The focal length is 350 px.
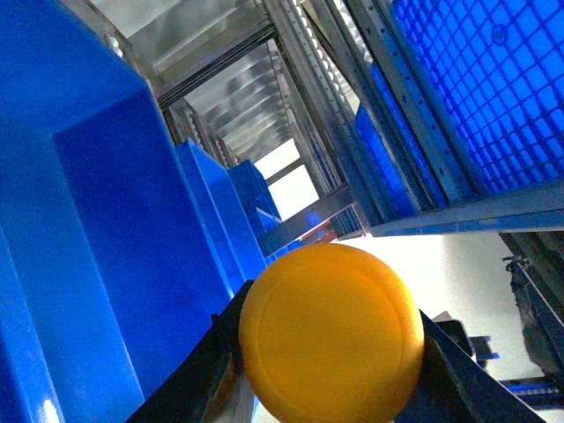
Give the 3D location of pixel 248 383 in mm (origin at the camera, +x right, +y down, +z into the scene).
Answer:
(-7, 33, 68)

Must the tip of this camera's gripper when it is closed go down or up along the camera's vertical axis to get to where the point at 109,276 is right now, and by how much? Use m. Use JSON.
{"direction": "down", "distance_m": 0.073}

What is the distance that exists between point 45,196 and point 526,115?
1.998ft

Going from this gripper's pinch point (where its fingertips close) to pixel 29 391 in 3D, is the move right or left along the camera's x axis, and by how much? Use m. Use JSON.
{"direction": "left", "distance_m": 0.128}

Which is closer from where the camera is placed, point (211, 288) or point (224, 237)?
point (211, 288)

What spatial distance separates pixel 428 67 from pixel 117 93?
1.569ft

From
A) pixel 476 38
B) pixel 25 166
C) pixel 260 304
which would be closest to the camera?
pixel 260 304

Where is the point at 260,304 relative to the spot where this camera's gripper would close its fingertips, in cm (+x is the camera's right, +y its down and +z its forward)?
(-1.3, -0.2, -2.7)

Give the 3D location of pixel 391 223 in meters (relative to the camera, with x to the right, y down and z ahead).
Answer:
(0.253, 0.019, 0.808)

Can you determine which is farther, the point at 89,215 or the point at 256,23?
the point at 256,23

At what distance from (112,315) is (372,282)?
0.55 m

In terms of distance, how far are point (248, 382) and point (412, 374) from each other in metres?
0.03

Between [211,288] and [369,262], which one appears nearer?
[369,262]

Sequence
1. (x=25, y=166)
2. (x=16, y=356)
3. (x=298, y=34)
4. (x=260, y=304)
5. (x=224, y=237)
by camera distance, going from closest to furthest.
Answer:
(x=260, y=304)
(x=16, y=356)
(x=25, y=166)
(x=224, y=237)
(x=298, y=34)

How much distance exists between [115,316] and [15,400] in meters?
0.40

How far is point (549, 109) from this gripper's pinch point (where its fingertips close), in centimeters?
35.4

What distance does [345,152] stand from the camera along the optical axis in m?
1.11

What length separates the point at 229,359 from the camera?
6.8cm

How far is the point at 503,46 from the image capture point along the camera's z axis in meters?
0.35

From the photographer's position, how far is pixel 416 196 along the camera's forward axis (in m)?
0.70

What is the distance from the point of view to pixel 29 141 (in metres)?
0.51

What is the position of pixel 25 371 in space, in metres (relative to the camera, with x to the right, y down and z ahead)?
(-0.124, 0.075, 0.168)

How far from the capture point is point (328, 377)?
0.07 metres

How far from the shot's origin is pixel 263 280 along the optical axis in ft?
0.25

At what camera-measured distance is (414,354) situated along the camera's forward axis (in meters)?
0.07

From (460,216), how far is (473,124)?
127mm

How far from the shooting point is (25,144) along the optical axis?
0.50 metres
